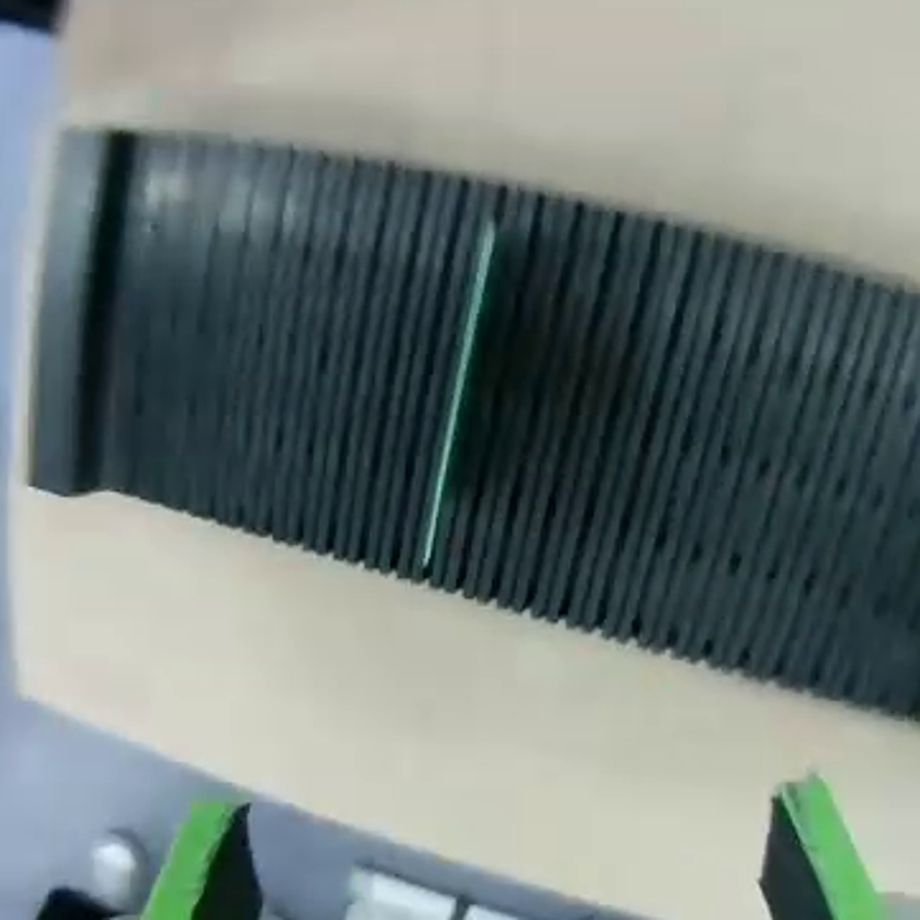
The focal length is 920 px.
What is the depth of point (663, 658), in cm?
39.8
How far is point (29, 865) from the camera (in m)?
1.924
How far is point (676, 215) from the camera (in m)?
0.358
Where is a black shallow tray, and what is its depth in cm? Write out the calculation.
Pixel: (763, 462)
Edge pixels: (516, 608), (632, 214)
Apparent size = √((632 − 516)² + (608 − 214)²) = 411 px
Physical size ≈ 17.3 cm
Distance = focal length × physical size / apparent size = 920 × 17.3 / 411 = 38.7 cm
